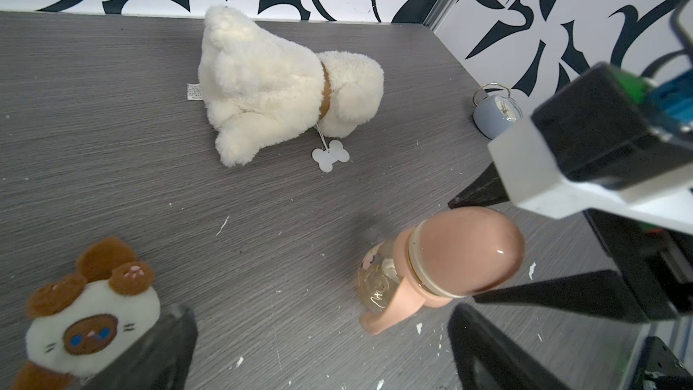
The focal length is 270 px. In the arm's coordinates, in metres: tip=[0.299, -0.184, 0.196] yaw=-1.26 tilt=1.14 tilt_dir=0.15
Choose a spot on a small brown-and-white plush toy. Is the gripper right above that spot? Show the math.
Small brown-and-white plush toy: at (93, 312)
Going straight down, the gripper lands at: (250, 355)
Error right in the image ≈ -0.114 m
Error up in the image ≈ 0.020 m
Image right, in the arm's axes = (cos(yaw), sin(yaw)) = (cos(-1.26), sin(-1.26)) = (0.306, -0.952)
Image up, in the arm's axes = (-sin(yaw), cos(yaw)) = (0.952, 0.306)
Move = error right · image right + error up · image up = -0.114 · (0.306, -0.952) + 0.020 · (0.952, 0.306) = (-0.016, 0.115) m
New position = tip + move = (0.299, -0.184) + (-0.016, 0.115) = (0.283, -0.069) m
Distance to move = √((-0.016)² + 0.115²) = 0.116 m
Lined up (within 0.02 m)? 0.116 ≥ 0.02, so no
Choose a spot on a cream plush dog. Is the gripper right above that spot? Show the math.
Cream plush dog: at (274, 87)
Going straight down, the gripper lands at: (250, 355)
Error right in the image ≈ -0.018 m (measured in the arm's xy plane; from this camera angle, the point appears right of the landing spot)
Error up in the image ≈ 0.218 m
Image right, in the arm's axes = (cos(yaw), sin(yaw)) = (cos(-1.26), sin(-1.26)) = (0.306, -0.952)
Image up, in the arm's axes = (-sin(yaw), cos(yaw)) = (0.952, 0.306)
Move = error right · image right + error up · image up = -0.018 · (0.306, -0.952) + 0.218 · (0.952, 0.306) = (0.202, 0.084) m
New position = tip + move = (0.299, -0.184) + (0.202, 0.084) = (0.501, -0.100) m
Distance to move = √(0.202² + 0.084²) = 0.219 m
Lined up (within 0.02 m)? 0.219 ≥ 0.02, so no
